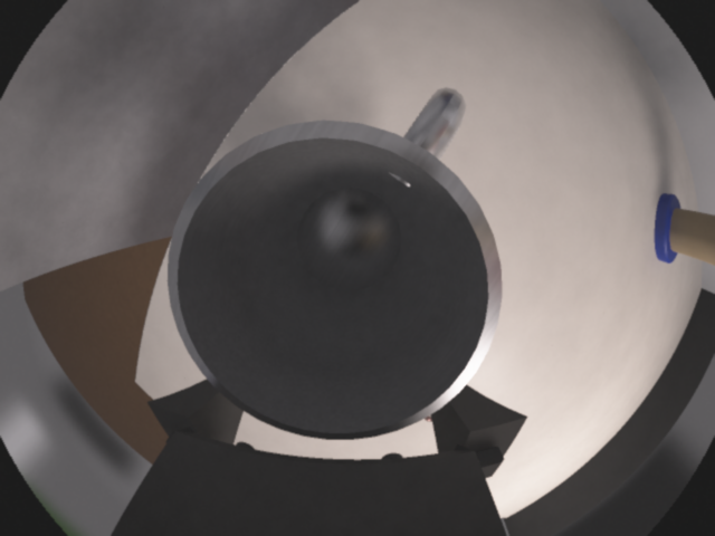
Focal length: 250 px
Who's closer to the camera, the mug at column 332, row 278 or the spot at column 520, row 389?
The mug at column 332, row 278 is closer.
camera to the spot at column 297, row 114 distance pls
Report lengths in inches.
4.9 in.
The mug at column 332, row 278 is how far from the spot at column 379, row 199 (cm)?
approx 5.4 cm
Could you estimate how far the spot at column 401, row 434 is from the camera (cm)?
The depth is 18.7 cm.
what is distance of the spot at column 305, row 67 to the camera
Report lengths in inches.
I'd say 4.6 in.
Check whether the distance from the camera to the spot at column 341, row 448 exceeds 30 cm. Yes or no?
No
